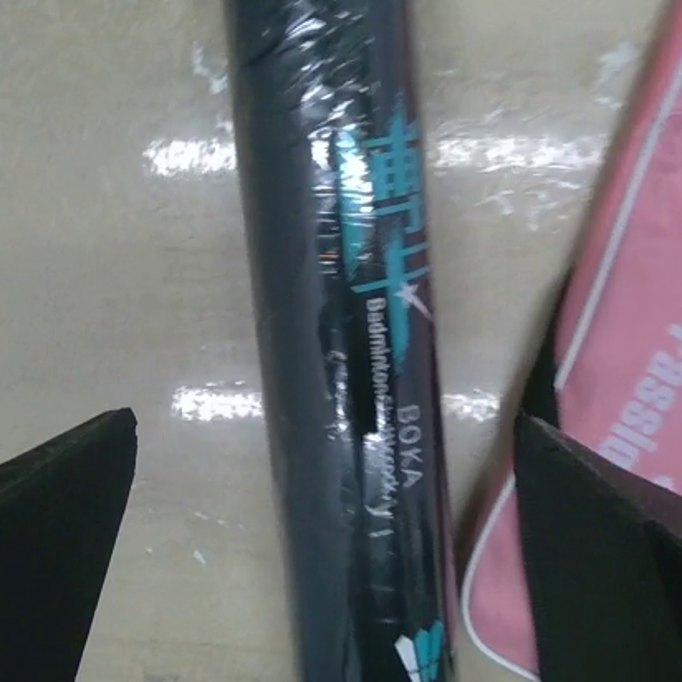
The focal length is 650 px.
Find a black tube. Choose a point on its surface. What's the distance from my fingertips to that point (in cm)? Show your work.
Where the fingertips would meet: at (322, 424), depth: about 14.8 cm
Black tube: at (331, 156), depth: about 19.6 cm
Ahead = object depth - fingertip depth = 19.6 - 14.8 = 4.8 cm
Right of the fingertips: about 0.0 cm
Down from the fingertips: about -7.3 cm
Total distance = sqrt(ahead^2 + right^2 + down^2) = sqrt(4.8^2 + 0.0^2 + (-7.3)^2) = 8.7 cm
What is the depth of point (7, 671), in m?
0.09
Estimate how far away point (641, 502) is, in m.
0.09
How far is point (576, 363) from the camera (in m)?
0.24
